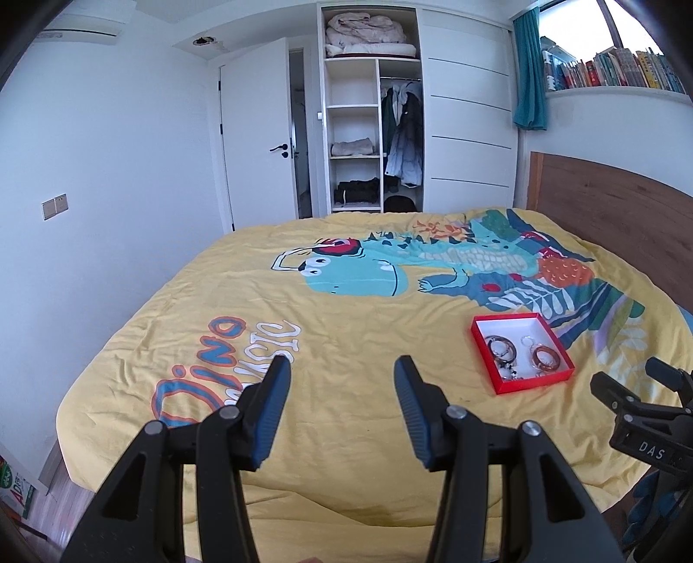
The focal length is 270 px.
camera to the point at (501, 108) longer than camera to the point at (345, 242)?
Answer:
Yes.
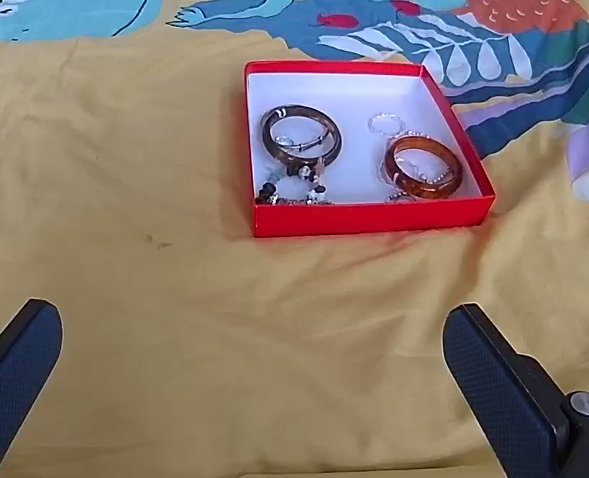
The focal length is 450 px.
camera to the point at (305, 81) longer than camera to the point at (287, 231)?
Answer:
Yes.
